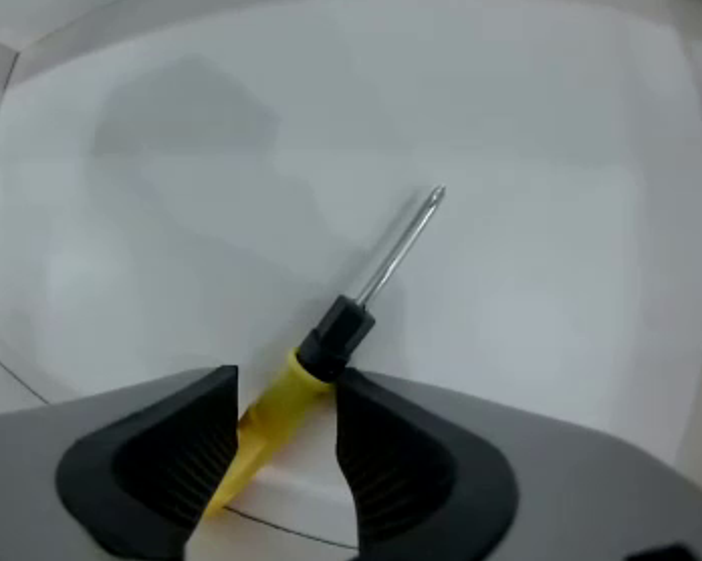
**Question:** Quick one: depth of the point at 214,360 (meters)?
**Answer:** Depth: 0.121 m.

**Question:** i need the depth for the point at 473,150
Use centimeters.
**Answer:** Somewhere near 10.0 cm.

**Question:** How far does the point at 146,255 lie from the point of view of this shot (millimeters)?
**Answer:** It's 119 mm away.

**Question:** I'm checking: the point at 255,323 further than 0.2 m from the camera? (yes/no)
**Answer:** no

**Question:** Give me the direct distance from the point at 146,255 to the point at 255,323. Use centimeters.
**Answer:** Around 6.1 cm.

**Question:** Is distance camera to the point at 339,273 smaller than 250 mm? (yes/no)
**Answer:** yes

